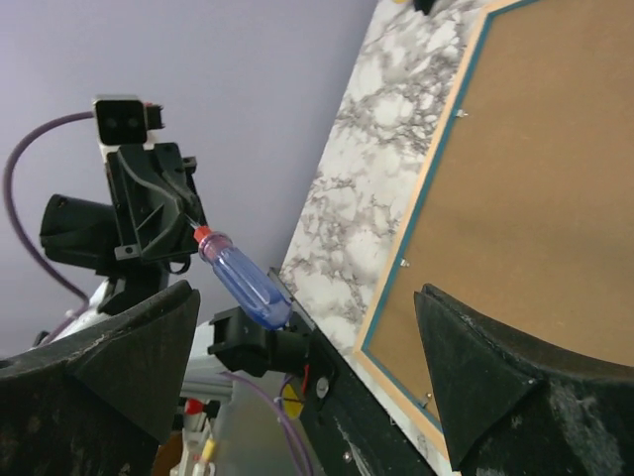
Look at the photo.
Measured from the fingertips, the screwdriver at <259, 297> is 3.2 centimetres away.
